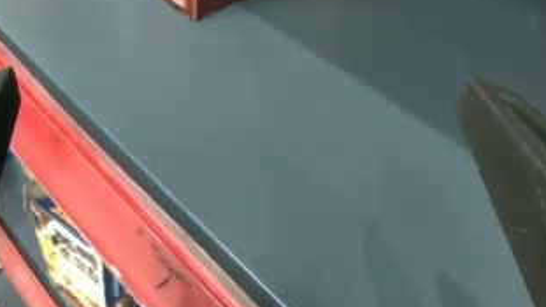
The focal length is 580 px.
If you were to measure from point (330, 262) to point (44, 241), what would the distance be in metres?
0.419

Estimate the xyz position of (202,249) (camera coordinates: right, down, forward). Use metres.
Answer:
(-0.031, 0.041, 0.251)

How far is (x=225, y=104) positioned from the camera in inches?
12.22

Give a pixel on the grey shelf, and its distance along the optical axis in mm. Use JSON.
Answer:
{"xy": [344, 142], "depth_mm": 299}

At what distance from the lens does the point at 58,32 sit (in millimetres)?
338

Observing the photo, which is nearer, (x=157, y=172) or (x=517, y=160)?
(x=517, y=160)

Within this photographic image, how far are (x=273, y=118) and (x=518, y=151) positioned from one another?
0.669ft

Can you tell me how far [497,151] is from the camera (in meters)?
0.115

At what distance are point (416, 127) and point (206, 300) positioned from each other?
141 millimetres

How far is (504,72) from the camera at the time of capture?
1.131 feet

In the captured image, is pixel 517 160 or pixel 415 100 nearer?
pixel 517 160

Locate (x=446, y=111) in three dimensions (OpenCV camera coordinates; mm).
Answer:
(91, -23, 320)

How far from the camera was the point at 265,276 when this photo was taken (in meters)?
0.246

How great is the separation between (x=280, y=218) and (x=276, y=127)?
5.6 cm

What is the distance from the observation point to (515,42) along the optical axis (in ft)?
1.201

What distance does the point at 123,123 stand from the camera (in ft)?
0.962

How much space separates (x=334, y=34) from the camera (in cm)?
35.9

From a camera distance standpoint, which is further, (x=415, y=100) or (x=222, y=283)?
(x=415, y=100)
